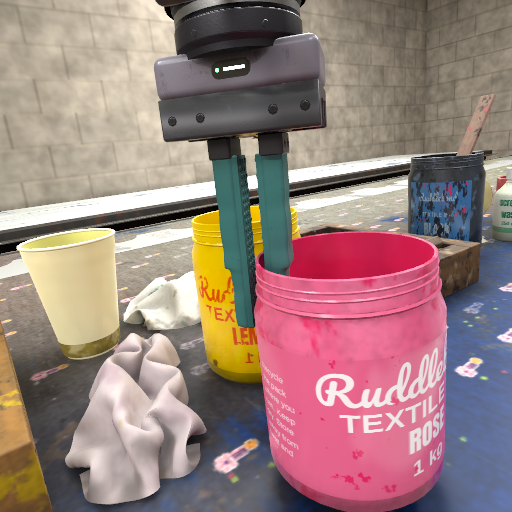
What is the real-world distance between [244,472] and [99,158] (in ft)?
8.937

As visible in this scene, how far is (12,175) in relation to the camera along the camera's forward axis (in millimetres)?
2352

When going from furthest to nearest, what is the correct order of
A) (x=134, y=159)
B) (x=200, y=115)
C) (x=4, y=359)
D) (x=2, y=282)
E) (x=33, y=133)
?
1. (x=134, y=159)
2. (x=33, y=133)
3. (x=2, y=282)
4. (x=4, y=359)
5. (x=200, y=115)

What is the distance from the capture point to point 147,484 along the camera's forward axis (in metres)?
0.239

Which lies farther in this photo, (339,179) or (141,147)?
(141,147)

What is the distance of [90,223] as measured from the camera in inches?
63.85

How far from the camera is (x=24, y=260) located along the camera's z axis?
38.6 cm

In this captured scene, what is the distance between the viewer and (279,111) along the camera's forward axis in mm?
181

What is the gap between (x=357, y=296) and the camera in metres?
0.167

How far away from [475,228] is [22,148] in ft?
8.459

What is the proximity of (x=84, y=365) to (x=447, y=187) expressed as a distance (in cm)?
54.2

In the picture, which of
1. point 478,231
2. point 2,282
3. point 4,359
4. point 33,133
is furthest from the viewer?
point 33,133

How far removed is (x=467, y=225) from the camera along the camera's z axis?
585mm

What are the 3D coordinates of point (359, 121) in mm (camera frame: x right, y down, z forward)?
(1093, -1421, 4060)

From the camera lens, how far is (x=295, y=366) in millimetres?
184

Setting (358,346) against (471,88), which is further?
(471,88)

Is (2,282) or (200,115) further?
(2,282)

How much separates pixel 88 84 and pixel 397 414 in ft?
9.418

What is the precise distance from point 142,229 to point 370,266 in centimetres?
104.1

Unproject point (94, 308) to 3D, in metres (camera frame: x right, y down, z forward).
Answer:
(-0.171, 0.056, 0.406)

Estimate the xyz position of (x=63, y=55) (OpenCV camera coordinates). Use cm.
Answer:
(-120.6, -125.6, 240.8)

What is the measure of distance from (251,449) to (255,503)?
0.043 metres

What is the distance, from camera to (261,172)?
0.201 metres
